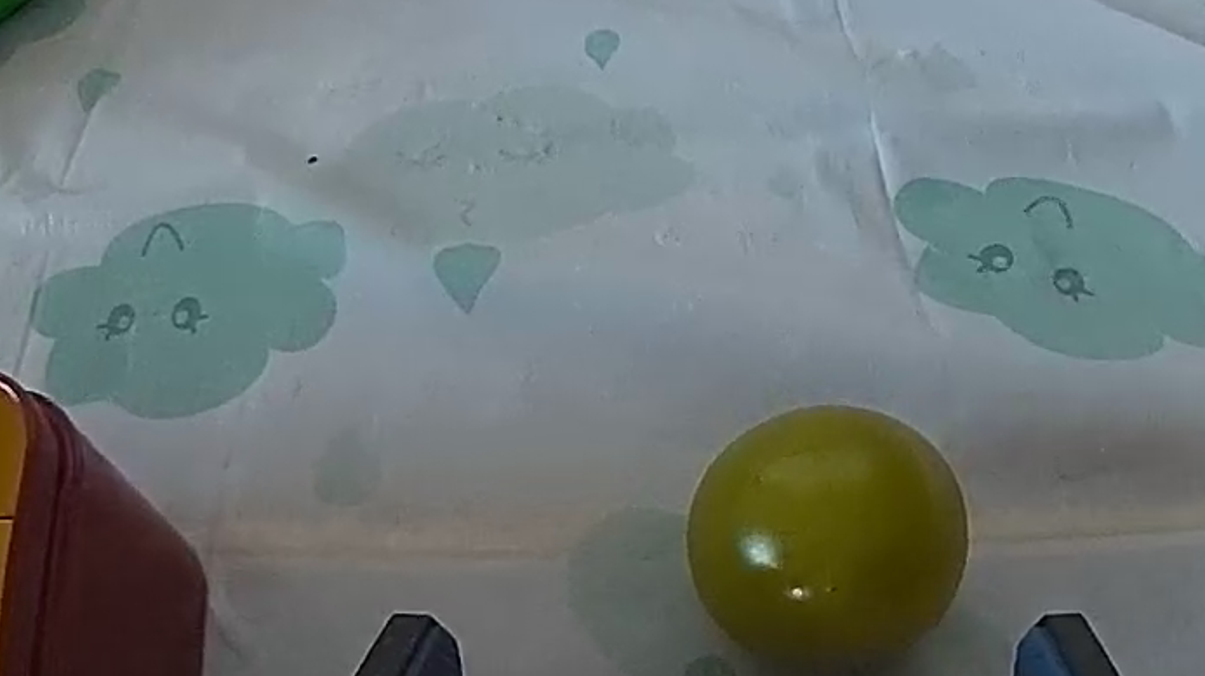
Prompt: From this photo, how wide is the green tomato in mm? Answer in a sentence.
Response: Edge to edge, the green tomato spans 36 mm.

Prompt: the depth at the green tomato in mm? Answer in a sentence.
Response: The picture puts the green tomato at a depth of 128 mm.

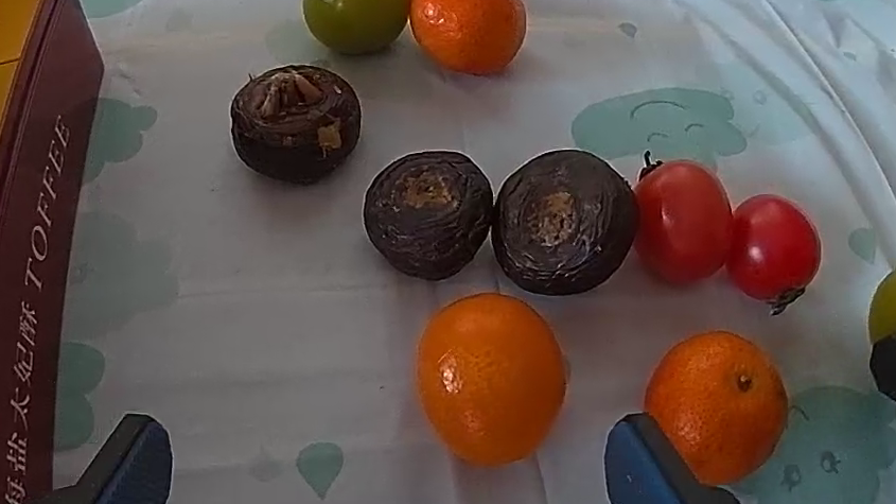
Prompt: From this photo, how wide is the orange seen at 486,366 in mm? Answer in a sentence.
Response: Edge to edge, the orange seen at 486,366 spans 34 mm.

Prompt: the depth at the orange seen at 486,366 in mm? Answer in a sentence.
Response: The picture puts the orange seen at 486,366 at a depth of 138 mm.

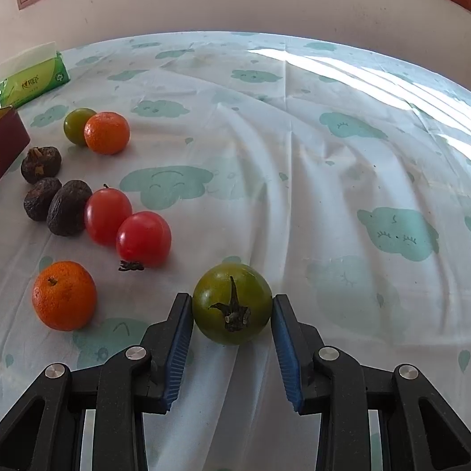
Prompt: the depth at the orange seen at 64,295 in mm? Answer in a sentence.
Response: The picture puts the orange seen at 64,295 at a depth of 114 mm.

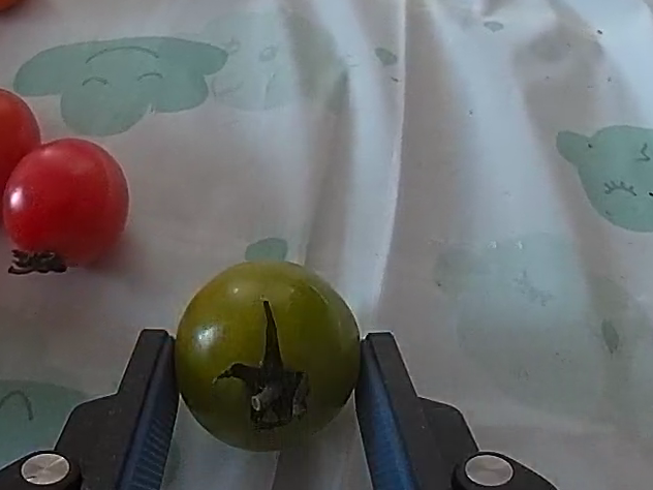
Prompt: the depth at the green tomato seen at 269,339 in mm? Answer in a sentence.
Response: The picture puts the green tomato seen at 269,339 at a depth of 105 mm.

